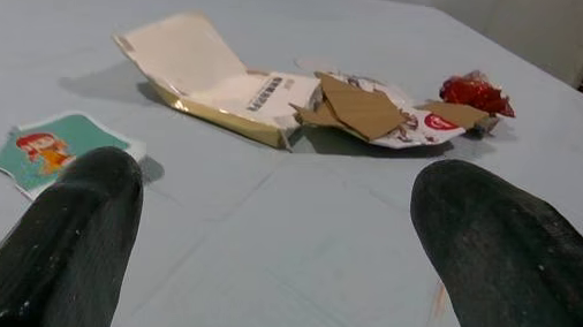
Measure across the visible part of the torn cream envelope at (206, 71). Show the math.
Physical span ≈ 14.7 cm
Edges: (135, 31), (299, 124)
Apparent span = √((299 - 135)² + (124 - 31)²) = 189 px
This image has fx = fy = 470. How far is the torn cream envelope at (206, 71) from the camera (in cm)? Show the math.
Depth = focal length × physical span / apparent span = 470 × 14.7 / 189 = 36.6 cm
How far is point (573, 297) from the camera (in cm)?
6.1
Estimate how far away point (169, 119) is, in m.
0.338
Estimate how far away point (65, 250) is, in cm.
6.3
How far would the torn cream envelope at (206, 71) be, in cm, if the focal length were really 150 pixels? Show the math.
Depth = focal length × physical span / apparent span = 150 × 14.7 / 189 = 11.7 cm
